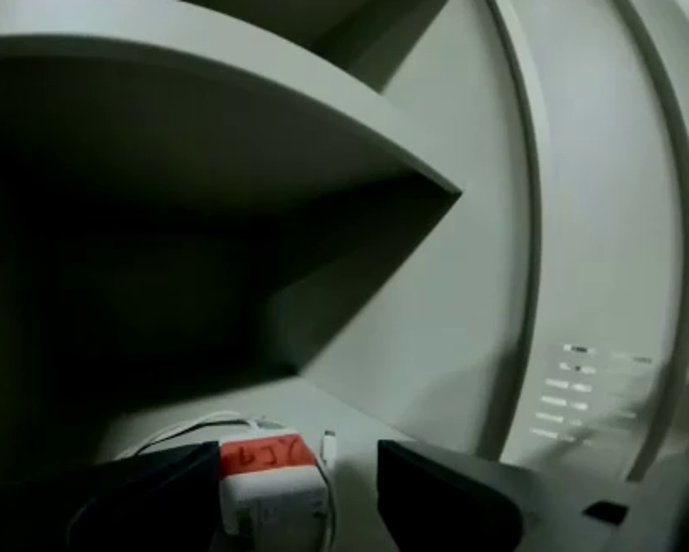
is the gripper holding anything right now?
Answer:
doesn't look like it, fingers are open around a white item with a red label
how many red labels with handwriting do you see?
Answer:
just one
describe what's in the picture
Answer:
A wide-angle view into a grey metal cabinet with shelves, where a small white item with a red handwritten label and some thin cables sits near two black gripper fingers.
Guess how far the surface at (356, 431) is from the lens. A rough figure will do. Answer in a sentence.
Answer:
The camera is 20 centimeters from the surface at (356, 431).
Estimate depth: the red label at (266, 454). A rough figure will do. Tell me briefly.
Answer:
Roughly 12 centimeters from the viewpoint.
